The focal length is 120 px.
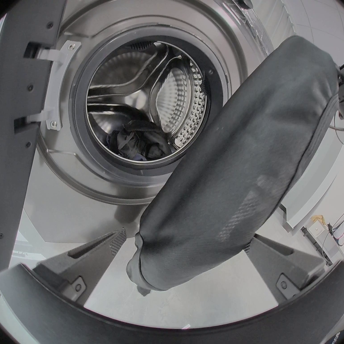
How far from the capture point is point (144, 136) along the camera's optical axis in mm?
358

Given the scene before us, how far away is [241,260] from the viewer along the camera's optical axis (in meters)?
0.504

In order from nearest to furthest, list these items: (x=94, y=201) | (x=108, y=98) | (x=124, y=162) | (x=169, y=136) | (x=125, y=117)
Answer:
(x=94, y=201) < (x=124, y=162) < (x=108, y=98) < (x=125, y=117) < (x=169, y=136)

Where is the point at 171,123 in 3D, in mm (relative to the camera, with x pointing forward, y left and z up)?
(532, 2, 232)

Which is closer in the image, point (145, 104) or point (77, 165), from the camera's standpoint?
point (77, 165)

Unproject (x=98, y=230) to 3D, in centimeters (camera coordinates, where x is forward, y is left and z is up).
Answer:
(30.3, 22.9, -18.2)

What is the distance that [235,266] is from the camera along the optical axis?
1.522 feet

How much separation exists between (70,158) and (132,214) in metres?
0.225

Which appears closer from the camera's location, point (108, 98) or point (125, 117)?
point (108, 98)

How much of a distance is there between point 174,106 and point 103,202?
0.468m

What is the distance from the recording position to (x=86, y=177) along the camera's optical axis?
7.78 inches

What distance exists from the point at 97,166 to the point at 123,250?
0.358 metres

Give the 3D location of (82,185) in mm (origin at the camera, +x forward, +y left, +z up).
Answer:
(201, 183, -28)

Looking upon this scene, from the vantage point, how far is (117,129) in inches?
16.44

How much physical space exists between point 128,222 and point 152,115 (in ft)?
1.352

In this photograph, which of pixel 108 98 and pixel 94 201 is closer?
pixel 94 201

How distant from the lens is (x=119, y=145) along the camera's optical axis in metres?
0.334

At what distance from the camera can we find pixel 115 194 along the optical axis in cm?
25.5

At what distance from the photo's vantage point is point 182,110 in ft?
1.653

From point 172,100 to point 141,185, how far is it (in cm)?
39.8

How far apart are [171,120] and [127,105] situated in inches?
8.40

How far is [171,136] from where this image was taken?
0.558m

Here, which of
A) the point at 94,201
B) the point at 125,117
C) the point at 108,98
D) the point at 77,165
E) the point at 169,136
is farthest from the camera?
the point at 169,136
